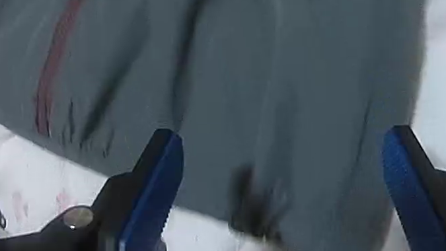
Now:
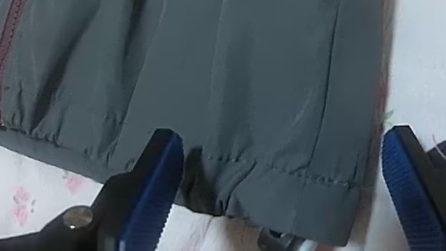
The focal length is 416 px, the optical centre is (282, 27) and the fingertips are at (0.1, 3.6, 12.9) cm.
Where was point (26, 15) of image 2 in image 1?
[75, 33]
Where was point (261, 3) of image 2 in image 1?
[304, 58]
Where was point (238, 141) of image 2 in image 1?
[280, 180]
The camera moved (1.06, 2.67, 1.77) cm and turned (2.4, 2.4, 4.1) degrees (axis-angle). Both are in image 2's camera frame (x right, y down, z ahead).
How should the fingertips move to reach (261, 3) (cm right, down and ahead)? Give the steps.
Same point in image 1: (304, 58)
Lens distortion: small
With the camera's turn undone = (304, 58) rotated by (-2.4, -2.4, -4.1) degrees = (289, 74)
Parallax in y = 74 - 3 = 71 px
Pixels from centre = 74 - 27 = 47 px
Depth = (focal length × move down - pixels from centre × move ahead) / parallax = (416 × 2.67 - 47 × 1.77) / 71 = (1110.72 - 83.19) / 71 = 1027.53 / 71 = 14.5 cm
Right of the camera = (x - centre x) × depth / focal length = (261 - 282) × 14.5 / 416 = -0.7 cm
Down from the camera = (y - centre y) × depth / focal length = (3 - 27) × 14.5 / 416 = -0.8 cm
Offset = (right, down, depth) - fingertips = (-0.7, -0.8, 14.5) - (0.1, 3.6, 12.9) = (-0.8, -4.4, 1.6) cm
Would closing now pinch that exact spot? no
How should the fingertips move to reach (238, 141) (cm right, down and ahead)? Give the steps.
Same point in image 1: (280, 180)
Lens distortion: too large to triangulate
Estimated depth ≈ 12.3 cm
Right of the camera = (x - centre x) × depth / focal length = (238 - 282) × 12.3 / 416 = -1.3 cm
Down from the camera = (y - centre y) × depth / focal length = (141 - 27) × 12.3 / 416 = 3.4 cm
Offset = (right, down, depth) - fingertips = (-1.3, 3.4, 12.3) - (0.1, 3.6, 12.9) = (-1.4, -0.2, -0.6) cm
Would closing now pinch that exact spot? yes
